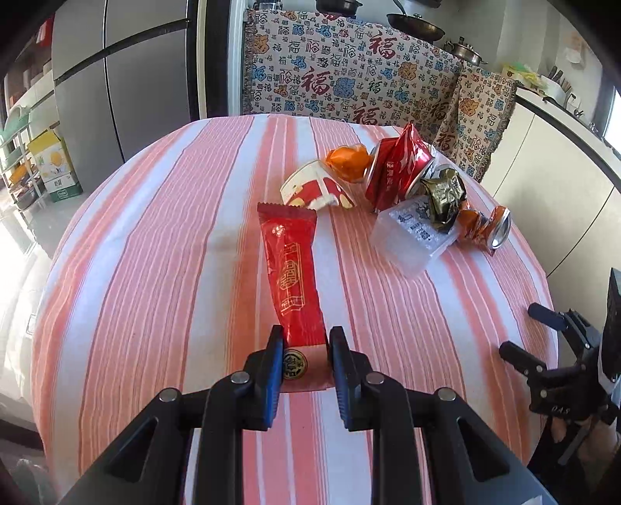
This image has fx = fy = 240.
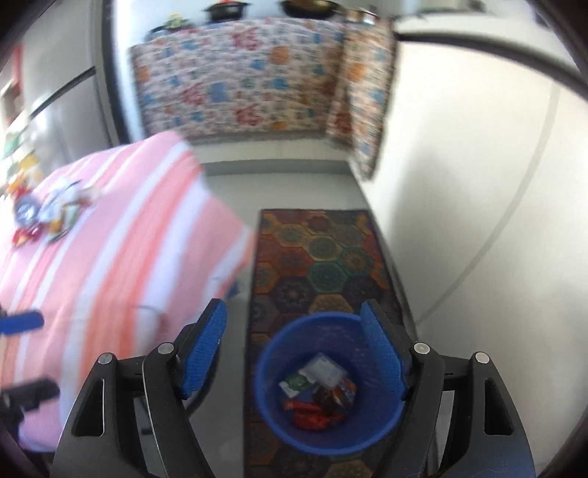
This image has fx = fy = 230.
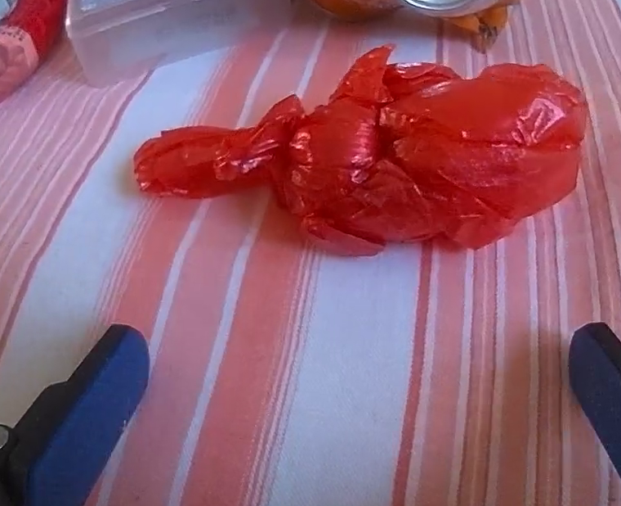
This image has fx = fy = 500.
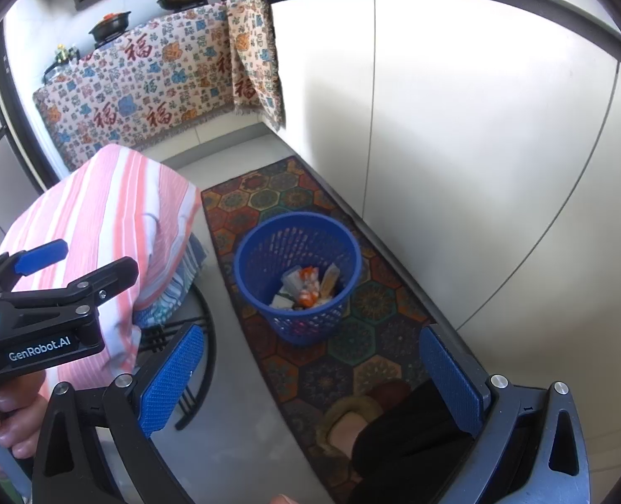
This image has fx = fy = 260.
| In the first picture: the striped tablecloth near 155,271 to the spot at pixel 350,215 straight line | 0.191 m |
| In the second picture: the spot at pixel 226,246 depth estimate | 0.308 m |
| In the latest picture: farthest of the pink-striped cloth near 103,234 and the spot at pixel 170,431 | The spot at pixel 170,431 |
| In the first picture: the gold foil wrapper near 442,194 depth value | 0.178 m |
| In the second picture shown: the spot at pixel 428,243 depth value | 0.477 m |
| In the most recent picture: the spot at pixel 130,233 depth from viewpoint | 0.279 m |
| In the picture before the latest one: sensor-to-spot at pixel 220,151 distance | 0.137 m |
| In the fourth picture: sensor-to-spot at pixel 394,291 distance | 0.703 m |
